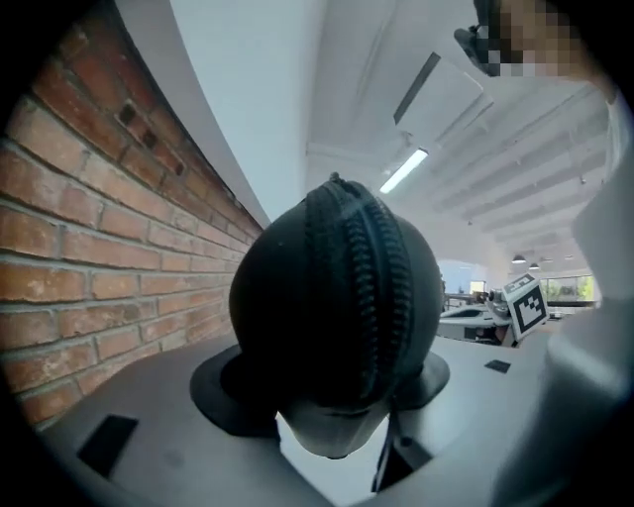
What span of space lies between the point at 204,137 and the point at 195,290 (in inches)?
17.65

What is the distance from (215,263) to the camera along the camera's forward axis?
1.712ft

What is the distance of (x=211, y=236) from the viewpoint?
47.2 centimetres

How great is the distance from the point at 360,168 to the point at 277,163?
73.46 inches

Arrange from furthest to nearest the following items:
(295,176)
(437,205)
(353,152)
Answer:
1. (437,205)
2. (353,152)
3. (295,176)

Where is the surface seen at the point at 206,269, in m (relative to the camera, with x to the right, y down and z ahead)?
(-0.410, 0.064, 0.462)

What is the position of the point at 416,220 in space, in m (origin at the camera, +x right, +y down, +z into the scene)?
(2.682, -0.890, 3.734)

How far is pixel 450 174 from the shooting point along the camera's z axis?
6.894 ft

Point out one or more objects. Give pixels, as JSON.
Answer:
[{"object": "black oval zippered glasses case", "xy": [336, 296]}]

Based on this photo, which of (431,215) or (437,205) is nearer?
(437,205)

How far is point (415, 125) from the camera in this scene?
1.125 metres

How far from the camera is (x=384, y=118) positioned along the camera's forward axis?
140.7 cm

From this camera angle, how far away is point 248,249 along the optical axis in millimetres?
853

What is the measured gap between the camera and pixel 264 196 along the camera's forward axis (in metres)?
0.605

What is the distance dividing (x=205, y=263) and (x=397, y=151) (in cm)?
249.6

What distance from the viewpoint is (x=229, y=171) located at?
36.7cm

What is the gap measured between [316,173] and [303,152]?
3.301 ft

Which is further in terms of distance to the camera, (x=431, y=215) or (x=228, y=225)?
(x=431, y=215)
